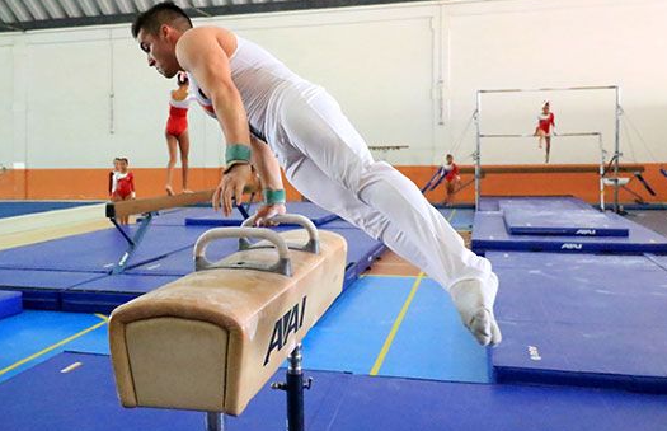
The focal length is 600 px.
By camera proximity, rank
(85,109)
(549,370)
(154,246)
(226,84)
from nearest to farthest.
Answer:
(226,84)
(549,370)
(154,246)
(85,109)

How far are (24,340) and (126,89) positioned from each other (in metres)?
10.9

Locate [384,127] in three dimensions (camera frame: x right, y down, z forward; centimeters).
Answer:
(103, -178, 1219)

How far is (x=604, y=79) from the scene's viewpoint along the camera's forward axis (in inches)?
437

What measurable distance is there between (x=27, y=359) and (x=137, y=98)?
11035mm

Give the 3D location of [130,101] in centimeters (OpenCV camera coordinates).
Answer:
(-455, -256, 1346)

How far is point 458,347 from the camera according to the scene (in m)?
3.30

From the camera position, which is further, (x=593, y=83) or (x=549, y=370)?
(x=593, y=83)

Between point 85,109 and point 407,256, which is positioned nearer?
point 407,256

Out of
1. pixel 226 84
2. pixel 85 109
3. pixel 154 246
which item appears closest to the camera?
pixel 226 84

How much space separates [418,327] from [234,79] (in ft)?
7.12

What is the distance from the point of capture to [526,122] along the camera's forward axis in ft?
37.8

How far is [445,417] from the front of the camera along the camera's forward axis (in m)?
2.17

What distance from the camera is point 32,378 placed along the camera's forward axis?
8.68 ft

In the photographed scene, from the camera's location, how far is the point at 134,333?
115 cm

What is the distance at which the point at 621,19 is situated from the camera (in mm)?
10967

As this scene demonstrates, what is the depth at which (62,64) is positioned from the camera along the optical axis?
13.9 metres

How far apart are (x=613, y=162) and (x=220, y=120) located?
1012 cm

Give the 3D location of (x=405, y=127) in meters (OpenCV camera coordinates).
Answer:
(1.45, -1.76, 12.08)

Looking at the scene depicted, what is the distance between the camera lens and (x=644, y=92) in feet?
36.1

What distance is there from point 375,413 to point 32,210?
971cm

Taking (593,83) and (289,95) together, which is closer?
(289,95)

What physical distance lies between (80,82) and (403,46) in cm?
743
